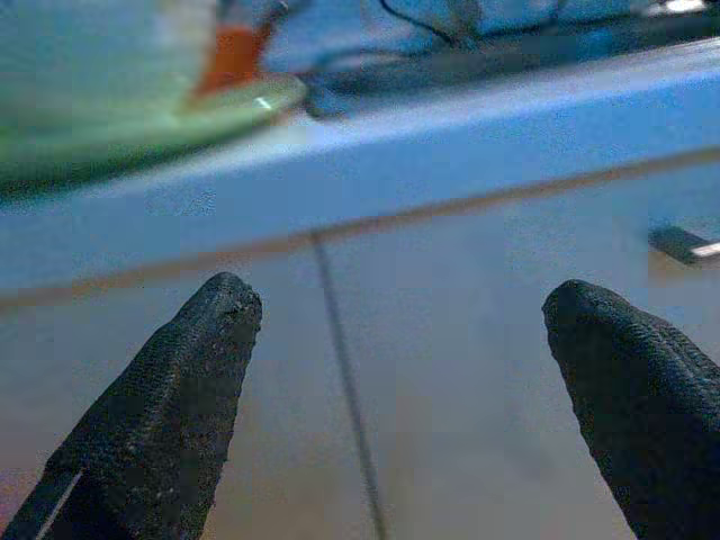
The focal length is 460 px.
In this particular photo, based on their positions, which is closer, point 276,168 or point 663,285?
point 276,168

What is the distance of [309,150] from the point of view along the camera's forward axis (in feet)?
0.642

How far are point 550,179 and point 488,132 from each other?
0.041 m

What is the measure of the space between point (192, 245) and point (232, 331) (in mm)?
126

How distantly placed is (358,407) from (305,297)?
88 millimetres

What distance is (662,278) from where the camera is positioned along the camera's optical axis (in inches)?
10.36

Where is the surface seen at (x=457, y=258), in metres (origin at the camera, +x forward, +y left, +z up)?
(0.234, -0.049, 0.006)

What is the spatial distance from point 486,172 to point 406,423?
0.166 metres

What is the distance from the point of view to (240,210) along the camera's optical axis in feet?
0.650

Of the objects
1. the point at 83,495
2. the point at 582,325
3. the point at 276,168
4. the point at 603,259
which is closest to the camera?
the point at 83,495

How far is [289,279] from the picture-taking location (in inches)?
8.80

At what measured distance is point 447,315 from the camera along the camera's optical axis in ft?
0.828

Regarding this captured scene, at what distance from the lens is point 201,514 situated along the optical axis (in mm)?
73

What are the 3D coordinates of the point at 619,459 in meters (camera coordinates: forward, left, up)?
(0.075, -0.043, -0.032)

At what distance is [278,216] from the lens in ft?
0.668

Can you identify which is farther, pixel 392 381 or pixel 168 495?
pixel 392 381

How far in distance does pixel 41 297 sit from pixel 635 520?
22.6 centimetres

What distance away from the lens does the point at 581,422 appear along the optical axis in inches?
3.44

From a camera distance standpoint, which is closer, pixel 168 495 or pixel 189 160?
pixel 168 495

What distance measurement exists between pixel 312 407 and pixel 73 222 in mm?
160

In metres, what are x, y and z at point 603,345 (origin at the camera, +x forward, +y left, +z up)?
(0.079, -0.042, -0.013)

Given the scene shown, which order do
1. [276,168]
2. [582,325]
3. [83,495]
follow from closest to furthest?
[83,495] < [582,325] < [276,168]

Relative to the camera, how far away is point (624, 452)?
0.073 m
